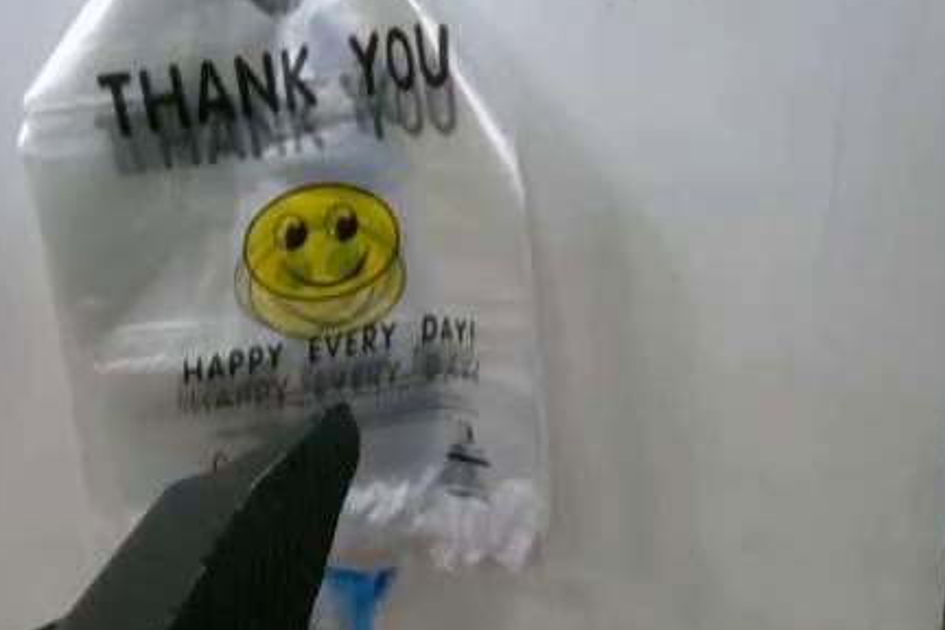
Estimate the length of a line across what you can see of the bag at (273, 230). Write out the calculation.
Actual size ≈ 30.8 cm
Edge pixels: (47, 250), (524, 209)
Apparent size = √((524 - 47)² + (250 - 209)²) = 479 px
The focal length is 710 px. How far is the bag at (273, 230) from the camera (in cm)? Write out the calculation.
Distance = focal length · actual size / apparent size = 710 · 30.8 / 479 = 45.7 cm
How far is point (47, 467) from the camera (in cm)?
56.9
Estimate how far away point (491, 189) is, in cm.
45.0
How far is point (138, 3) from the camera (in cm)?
43.8
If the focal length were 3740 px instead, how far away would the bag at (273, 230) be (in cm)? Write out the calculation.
Distance = focal length · actual size / apparent size = 3740 · 30.8 / 479 = 240.5 cm
